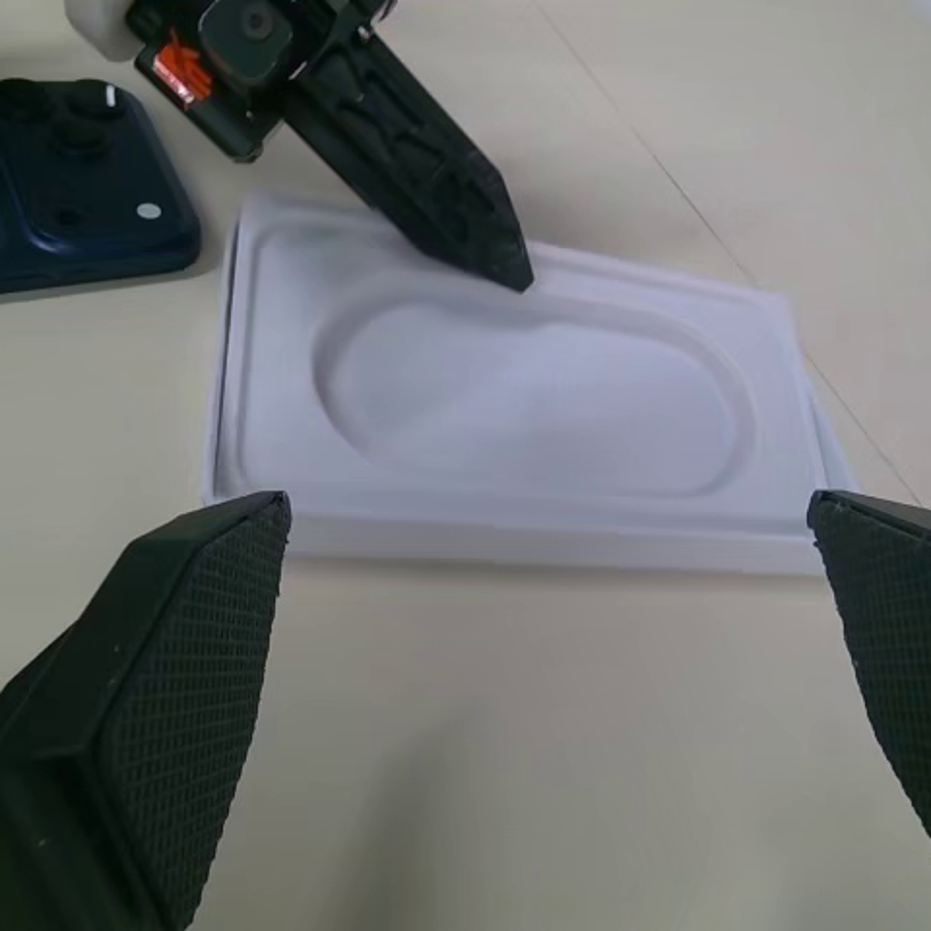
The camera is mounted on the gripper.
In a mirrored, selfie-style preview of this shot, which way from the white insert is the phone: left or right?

right

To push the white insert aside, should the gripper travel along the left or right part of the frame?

right

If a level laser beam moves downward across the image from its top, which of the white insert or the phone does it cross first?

the phone

